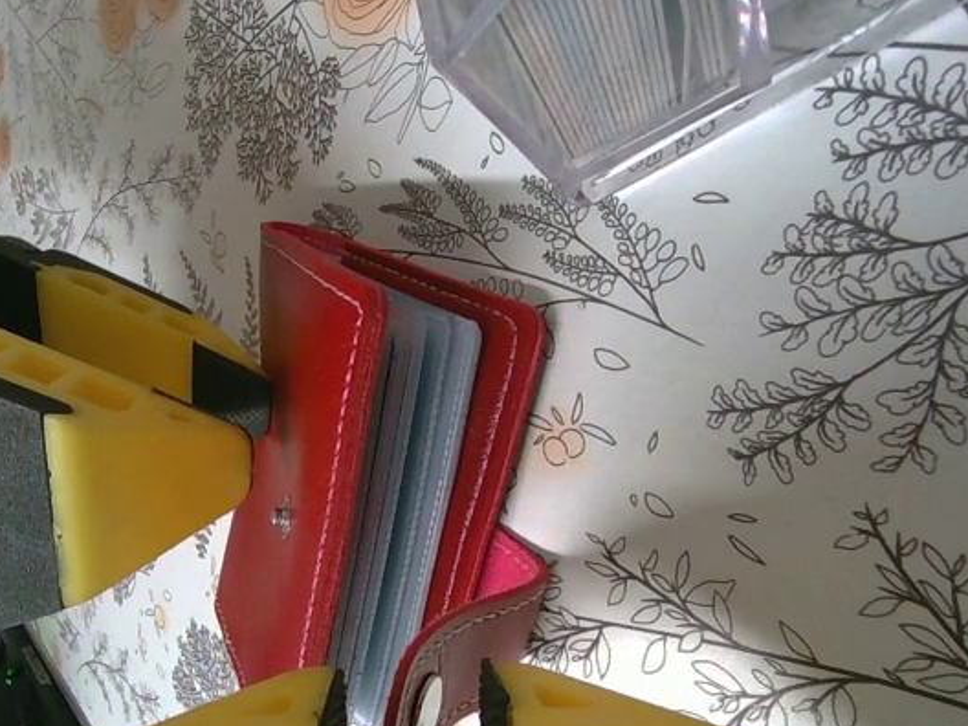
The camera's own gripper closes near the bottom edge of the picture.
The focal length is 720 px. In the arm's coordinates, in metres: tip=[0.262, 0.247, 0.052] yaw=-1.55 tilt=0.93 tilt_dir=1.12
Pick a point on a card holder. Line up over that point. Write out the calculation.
Card holder: pixel (283, 585)
Going straight down, the gripper lands at: (454, 681)
Offset right in the image ≈ -0.052 m
Offset up in the image ≈ 0.002 m
Image right, in the arm's axes = (cos(yaw), sin(yaw)) = (cos(-1.55), sin(-1.55)) = (0.021, -1.000)
Image up, in the arm's axes = (-sin(yaw), cos(yaw)) = (1.000, 0.021)
Move = offset right × image right + offset up × image up = -0.052 × (0.021, -1.000) + 0.002 × (1.000, 0.021) = (0.001, 0.052) m
Goal = tip + move = (0.262, 0.247) + (0.001, 0.052) = (0.263, 0.299) m
Distance to move = √(0.001² + 0.052²) = 0.052 m
Already lined up (within 0.02 m)? 0.052 ≥ 0.02, so no
